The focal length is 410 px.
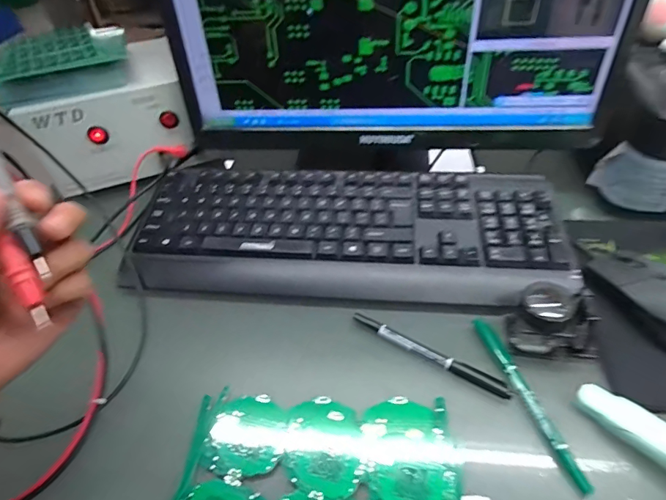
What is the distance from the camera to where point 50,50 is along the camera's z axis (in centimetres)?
46.2

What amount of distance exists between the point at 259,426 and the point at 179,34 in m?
0.38

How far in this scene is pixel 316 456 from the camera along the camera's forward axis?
29.1cm

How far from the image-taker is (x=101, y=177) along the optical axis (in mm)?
505

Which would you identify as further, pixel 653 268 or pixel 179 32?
pixel 179 32

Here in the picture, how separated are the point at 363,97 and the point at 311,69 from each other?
0.06m

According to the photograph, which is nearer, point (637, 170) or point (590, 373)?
point (590, 373)

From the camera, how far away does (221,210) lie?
1.436ft

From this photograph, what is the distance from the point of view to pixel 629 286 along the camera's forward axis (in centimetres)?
35.0

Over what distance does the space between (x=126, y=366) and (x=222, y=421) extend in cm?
10.5

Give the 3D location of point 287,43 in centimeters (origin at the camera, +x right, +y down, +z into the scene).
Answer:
(-4.5, -20.3, 40.2)

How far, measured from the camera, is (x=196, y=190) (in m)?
0.46

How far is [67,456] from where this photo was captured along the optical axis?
296 mm

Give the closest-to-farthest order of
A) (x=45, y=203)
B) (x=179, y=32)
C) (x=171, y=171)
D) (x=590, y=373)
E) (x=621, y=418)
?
(x=45, y=203), (x=621, y=418), (x=590, y=373), (x=179, y=32), (x=171, y=171)

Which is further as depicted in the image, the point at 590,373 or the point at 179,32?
the point at 179,32

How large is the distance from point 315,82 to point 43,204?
27.9cm

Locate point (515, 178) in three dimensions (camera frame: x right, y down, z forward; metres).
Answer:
(0.197, -0.077, 0.442)

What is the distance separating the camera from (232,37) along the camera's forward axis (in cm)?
40.6

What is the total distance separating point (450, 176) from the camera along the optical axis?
44.7 cm

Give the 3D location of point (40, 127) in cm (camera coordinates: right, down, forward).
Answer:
(-32.2, -13.4, 44.9)

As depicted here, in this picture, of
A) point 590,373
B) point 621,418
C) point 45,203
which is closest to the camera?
point 45,203

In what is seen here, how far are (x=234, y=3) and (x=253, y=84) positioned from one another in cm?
7.4

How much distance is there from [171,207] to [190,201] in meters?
0.02
